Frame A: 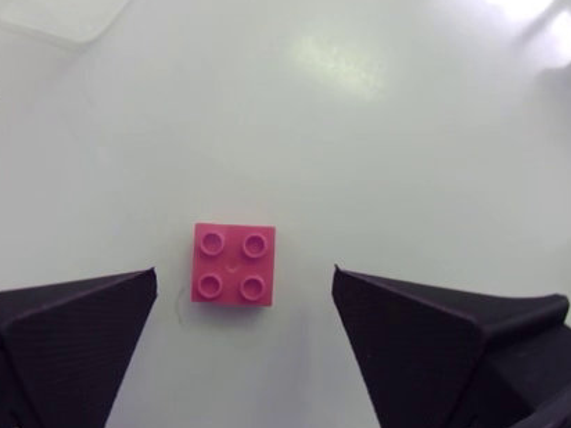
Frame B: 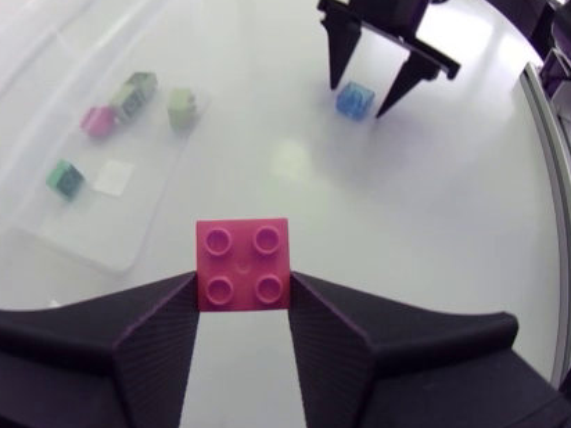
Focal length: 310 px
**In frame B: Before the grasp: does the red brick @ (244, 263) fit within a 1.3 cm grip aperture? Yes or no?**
No

